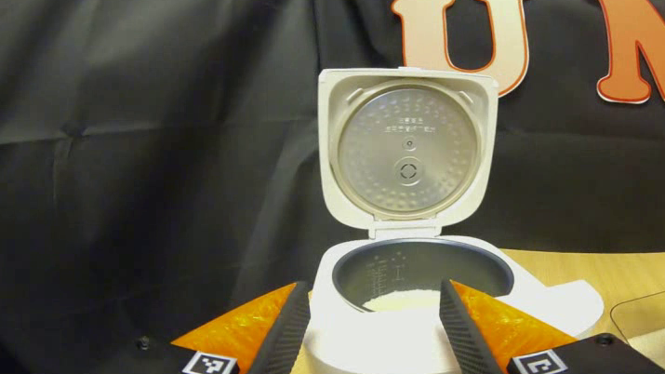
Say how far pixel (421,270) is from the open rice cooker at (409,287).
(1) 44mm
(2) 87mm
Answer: (1) 44mm
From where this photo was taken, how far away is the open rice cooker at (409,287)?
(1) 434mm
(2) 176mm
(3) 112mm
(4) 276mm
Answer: (1) 434mm
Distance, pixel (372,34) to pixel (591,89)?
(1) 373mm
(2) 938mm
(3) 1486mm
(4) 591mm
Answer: (4) 591mm
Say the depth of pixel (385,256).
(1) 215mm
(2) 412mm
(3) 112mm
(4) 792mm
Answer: (2) 412mm
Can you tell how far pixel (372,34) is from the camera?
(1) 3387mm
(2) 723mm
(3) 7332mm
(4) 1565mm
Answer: (2) 723mm
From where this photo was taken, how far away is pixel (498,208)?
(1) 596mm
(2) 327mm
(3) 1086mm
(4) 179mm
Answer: (1) 596mm
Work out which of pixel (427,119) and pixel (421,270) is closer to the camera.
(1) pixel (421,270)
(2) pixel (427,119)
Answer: (2) pixel (427,119)
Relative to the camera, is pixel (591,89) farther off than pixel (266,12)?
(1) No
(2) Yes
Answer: (1) No
